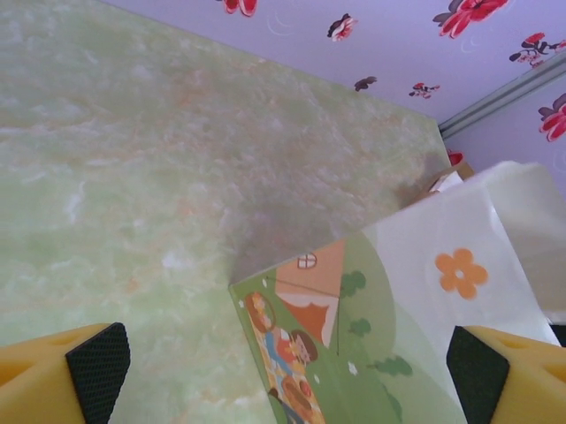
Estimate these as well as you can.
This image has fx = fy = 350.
Query: Can you tell me which is farther away, the spot at (195, 276) or the spot at (350, 170)?
Result: the spot at (350, 170)
Query: Distance of the spot at (397, 101) relative to the spot at (73, 205)?
Result: 61.5 cm
Query: How much more distant than the spot at (370, 301) is the spot at (328, 102)?
Result: 35.7 cm
